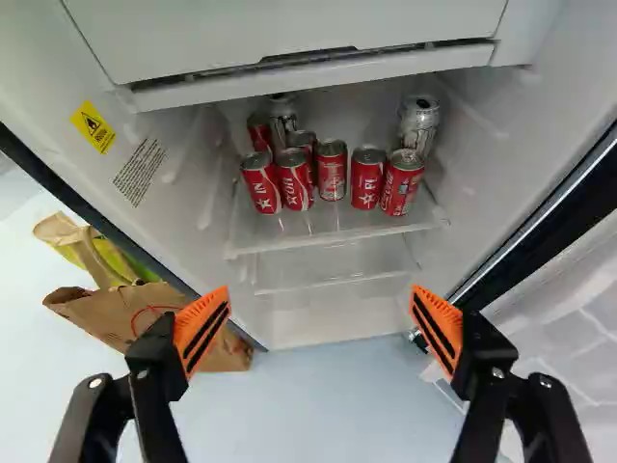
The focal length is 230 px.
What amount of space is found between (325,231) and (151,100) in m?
0.290

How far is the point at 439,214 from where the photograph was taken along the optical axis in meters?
0.407

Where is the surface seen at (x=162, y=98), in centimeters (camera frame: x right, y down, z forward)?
(-14.4, -13.1, 20.9)

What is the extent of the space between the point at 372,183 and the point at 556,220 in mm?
226

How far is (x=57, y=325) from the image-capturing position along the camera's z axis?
2.353ft

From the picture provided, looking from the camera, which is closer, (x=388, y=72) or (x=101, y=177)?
(x=101, y=177)

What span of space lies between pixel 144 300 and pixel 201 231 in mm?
268

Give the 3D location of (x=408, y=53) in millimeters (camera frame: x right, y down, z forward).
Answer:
(81, -168, 204)

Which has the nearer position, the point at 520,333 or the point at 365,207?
the point at 520,333

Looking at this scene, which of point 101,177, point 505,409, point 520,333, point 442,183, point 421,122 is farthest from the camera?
point 442,183

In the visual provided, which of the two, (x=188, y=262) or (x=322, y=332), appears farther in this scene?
(x=322, y=332)

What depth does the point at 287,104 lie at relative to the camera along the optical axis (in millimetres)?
390

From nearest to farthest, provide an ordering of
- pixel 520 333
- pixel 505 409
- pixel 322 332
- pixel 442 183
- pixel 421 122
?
pixel 505 409, pixel 520 333, pixel 421 122, pixel 442 183, pixel 322 332

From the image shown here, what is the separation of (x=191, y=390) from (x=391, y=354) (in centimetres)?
53.3

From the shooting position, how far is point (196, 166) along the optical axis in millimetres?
334

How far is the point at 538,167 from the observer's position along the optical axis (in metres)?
0.231

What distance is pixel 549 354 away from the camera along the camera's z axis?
23.4 centimetres

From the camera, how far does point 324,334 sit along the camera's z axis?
647mm

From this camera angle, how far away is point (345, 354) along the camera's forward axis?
2.028ft

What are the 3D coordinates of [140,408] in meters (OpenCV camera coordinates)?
(-0.072, 0.067, 0.090)

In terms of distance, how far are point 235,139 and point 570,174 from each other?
0.538m

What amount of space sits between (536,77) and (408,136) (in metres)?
0.162

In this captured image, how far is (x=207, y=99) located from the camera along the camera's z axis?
0.216m
